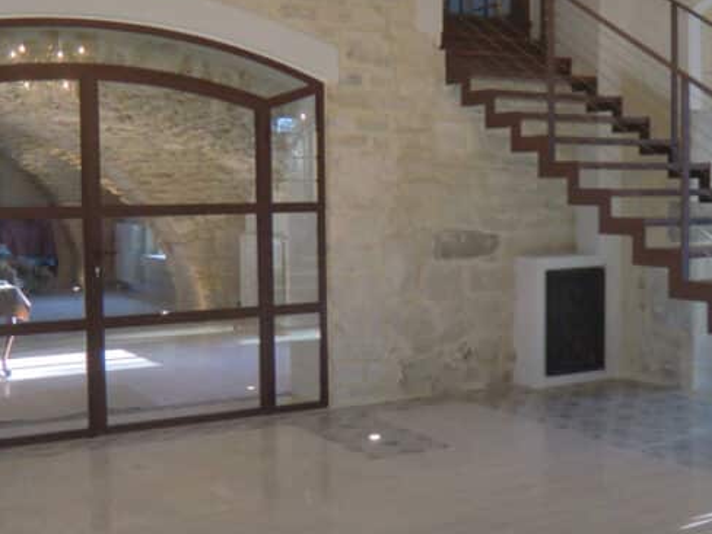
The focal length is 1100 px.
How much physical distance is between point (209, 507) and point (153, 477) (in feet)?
1.95

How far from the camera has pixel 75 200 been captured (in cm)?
610

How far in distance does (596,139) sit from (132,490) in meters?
3.34

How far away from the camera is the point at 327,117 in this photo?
6.62 m

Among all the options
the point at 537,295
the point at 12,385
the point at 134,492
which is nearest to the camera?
the point at 134,492

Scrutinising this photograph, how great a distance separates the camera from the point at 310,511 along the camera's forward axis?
4726mm

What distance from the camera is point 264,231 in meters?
6.58

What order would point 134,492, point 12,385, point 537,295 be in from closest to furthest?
point 134,492, point 12,385, point 537,295

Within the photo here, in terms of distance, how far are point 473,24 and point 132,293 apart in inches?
134

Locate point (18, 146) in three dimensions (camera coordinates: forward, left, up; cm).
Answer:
(597, 177, 64)

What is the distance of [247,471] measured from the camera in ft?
17.7

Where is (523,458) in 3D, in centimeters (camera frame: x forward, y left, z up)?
(548, -84, -96)

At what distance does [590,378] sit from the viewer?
750 cm

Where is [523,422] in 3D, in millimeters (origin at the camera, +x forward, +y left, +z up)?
(6284, -966, -896)

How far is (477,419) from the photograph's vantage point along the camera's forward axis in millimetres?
6382

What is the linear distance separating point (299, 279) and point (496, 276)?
1.42 m

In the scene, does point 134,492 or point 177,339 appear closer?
point 134,492

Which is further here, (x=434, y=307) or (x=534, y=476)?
(x=434, y=307)

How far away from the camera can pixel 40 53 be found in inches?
234

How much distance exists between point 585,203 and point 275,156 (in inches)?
73.6

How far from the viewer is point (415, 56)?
6.90 metres

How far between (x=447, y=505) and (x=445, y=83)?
3.17 metres

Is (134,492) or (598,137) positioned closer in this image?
(134,492)
